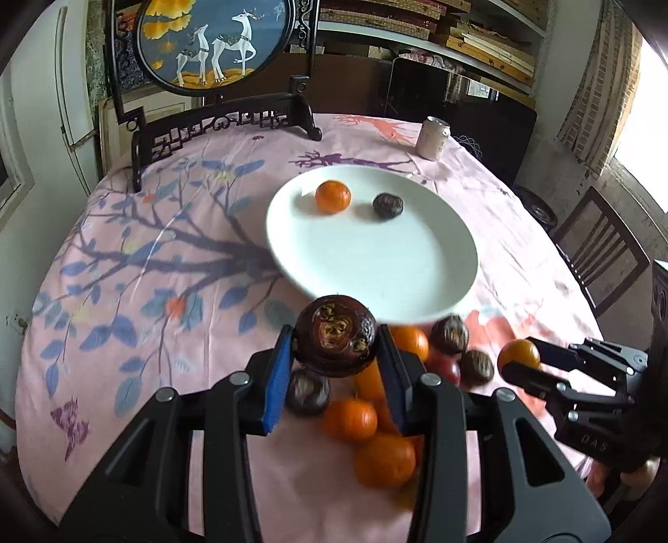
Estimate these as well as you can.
[INFO] closest to lens, the dark fruit at (335, 331) or the white plate at (409, 266): The dark fruit.
[INFO] breadth of the dark fruit at (335, 331): 3.7 cm.
[INFO] est. distance the dark fruit at (335, 331) to the white plate at (409, 266): 19.7 cm.
